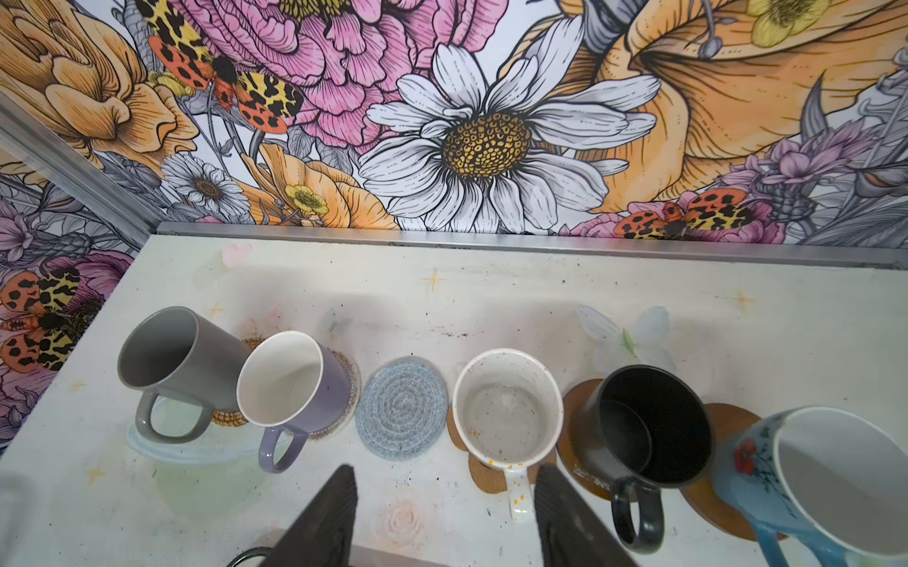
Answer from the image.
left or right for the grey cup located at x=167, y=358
Left
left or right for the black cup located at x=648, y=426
Right
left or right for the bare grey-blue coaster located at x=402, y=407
Left
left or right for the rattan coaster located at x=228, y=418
Left
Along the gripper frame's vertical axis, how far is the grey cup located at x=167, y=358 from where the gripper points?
Down: 12.2 cm
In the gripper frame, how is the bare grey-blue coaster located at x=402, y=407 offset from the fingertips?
Left: 4.6 cm; down: 18.1 cm; forward: 21.4 cm
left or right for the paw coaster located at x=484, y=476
Right
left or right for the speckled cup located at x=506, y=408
Right
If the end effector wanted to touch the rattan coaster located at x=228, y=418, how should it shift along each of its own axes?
Left: 26.1 cm; down: 20.8 cm; forward: 22.7 cm
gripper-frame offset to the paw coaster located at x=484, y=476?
Right: 4.2 cm; down: 21.0 cm; forward: 15.3 cm
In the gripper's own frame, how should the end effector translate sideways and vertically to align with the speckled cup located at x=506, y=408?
Right: 6.9 cm; down: 16.4 cm
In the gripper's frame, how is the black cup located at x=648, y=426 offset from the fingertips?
Right: 20.2 cm; down: 15.6 cm; forward: 16.1 cm
